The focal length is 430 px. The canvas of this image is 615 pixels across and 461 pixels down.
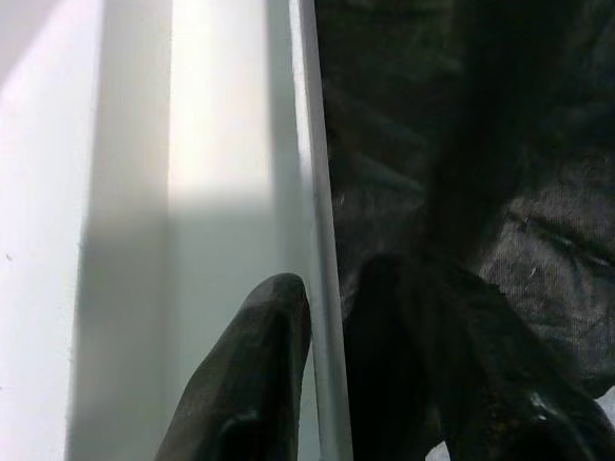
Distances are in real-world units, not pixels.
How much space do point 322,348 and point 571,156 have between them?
0.09 m

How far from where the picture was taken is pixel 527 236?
0.384 feet

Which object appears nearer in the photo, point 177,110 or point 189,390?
point 189,390

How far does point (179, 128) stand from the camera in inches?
6.80

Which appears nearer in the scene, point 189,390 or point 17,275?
point 189,390

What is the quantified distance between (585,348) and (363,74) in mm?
108

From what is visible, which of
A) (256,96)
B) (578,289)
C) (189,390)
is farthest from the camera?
(256,96)

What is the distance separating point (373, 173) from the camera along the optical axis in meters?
0.14

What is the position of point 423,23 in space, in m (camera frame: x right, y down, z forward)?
(0.041, -0.073, 0.151)

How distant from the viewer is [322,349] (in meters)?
0.09

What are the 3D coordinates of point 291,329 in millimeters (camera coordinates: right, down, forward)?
(-3, 18, 76)

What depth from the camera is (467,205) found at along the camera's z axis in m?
0.12

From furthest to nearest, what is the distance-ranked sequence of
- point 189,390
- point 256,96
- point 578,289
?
1. point 256,96
2. point 578,289
3. point 189,390

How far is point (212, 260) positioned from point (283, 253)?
0.03 meters

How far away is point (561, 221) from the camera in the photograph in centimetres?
11.7

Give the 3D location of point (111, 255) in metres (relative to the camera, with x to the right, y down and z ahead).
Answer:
(-0.069, 0.009, 0.152)

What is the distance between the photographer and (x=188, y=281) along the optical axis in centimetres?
14.9

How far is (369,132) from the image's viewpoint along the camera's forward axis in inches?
5.65

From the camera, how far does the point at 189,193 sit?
0.16 metres

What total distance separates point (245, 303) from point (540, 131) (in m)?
0.10

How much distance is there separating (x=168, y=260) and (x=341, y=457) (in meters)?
0.09

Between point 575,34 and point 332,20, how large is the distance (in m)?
0.08
